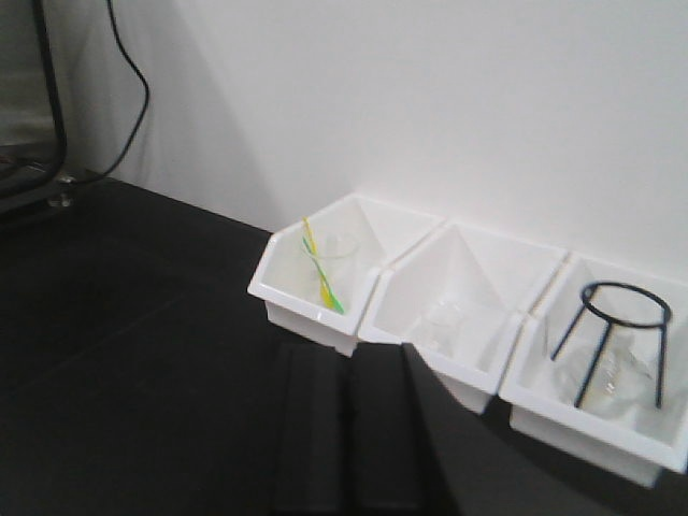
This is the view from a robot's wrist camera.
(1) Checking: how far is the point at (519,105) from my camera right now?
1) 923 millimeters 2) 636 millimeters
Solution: 2) 636 millimeters
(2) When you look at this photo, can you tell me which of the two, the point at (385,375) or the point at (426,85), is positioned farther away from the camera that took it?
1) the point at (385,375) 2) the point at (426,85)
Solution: 2) the point at (426,85)
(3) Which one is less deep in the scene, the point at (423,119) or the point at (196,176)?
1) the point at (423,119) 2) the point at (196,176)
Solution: 1) the point at (423,119)
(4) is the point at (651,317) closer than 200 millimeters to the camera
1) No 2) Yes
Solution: 1) No
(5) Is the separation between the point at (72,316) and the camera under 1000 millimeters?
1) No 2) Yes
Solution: 2) Yes
